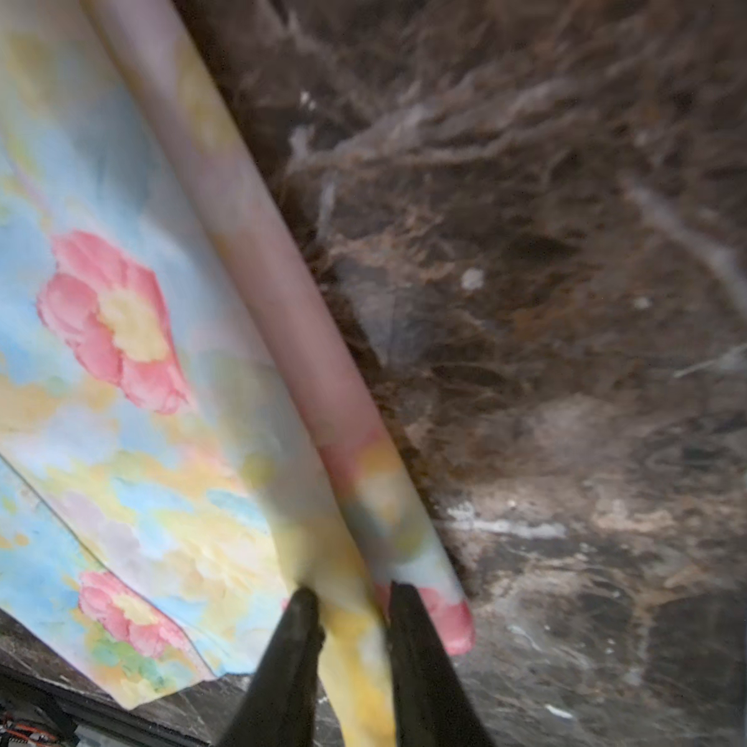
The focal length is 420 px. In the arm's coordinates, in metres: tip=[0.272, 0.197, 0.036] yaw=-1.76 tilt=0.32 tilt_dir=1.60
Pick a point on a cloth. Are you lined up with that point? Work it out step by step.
Cloth: pixel (17, 364)
Going straight down, the gripper lands at: (372, 553)
Error right in the image ≈ -0.094 m
Error up in the image ≈ 0.039 m
Image right, in the arm's axes = (cos(yaw), sin(yaw)) = (cos(-1.76), sin(-1.76)) = (-0.188, -0.982)
Image up, in the arm's axes = (-sin(yaw), cos(yaw)) = (0.982, -0.188)
Move = error right * image right + error up * image up = -0.094 * (-0.188, -0.982) + 0.039 * (0.982, -0.188) = (0.056, 0.085) m
New position = tip + move = (0.272, 0.197) + (0.056, 0.085) = (0.328, 0.282) m
Length of the move = sqrt(0.056^2 + 0.085^2) = 0.102 m
Lined up (within 0.02 m)? 0.102 >= 0.02, so no
